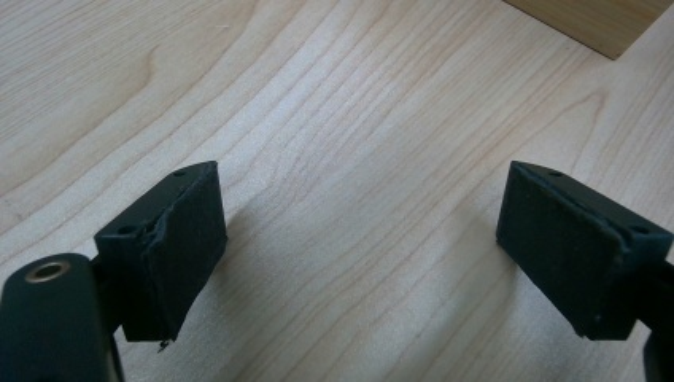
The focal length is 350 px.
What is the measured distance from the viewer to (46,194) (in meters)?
0.10

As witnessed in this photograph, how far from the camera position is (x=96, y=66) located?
126 millimetres

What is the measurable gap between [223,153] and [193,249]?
0.05 m

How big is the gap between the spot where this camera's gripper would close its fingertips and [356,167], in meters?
0.01

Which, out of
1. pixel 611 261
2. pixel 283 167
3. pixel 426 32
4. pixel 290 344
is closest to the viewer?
pixel 611 261

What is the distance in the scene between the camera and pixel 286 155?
11.1 cm

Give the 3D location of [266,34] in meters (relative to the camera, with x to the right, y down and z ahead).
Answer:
(-0.027, -0.061, 0.133)

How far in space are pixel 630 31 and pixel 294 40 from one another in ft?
0.39

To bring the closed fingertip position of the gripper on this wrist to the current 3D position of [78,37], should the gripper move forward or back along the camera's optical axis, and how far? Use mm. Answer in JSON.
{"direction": "forward", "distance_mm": 20}

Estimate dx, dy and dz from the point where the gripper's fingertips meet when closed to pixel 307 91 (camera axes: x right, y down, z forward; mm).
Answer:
(-20, -37, 10)

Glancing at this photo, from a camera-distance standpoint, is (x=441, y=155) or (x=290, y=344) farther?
(x=441, y=155)

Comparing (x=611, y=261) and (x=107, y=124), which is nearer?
(x=611, y=261)

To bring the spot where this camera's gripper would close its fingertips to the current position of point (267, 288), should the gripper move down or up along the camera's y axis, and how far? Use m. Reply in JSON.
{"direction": "down", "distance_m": 0.025}

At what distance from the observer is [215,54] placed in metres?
0.13

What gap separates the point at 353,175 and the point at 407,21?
0.07 meters

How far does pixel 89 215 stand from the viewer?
0.10 metres

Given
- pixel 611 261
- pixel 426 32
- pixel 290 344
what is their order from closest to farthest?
1. pixel 611 261
2. pixel 290 344
3. pixel 426 32

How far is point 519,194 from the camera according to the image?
8.3 centimetres

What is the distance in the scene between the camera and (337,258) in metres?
0.10

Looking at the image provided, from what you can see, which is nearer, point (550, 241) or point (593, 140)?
point (550, 241)

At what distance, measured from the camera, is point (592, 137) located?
0.375ft

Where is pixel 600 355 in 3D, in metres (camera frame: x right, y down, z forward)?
(0.067, 0.042, 0.088)

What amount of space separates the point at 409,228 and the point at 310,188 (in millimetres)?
32

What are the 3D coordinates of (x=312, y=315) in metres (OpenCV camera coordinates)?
(-0.007, 0.033, 0.092)

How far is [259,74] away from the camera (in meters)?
0.12

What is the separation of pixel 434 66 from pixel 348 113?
0.126 feet

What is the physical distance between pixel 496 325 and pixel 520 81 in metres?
0.09
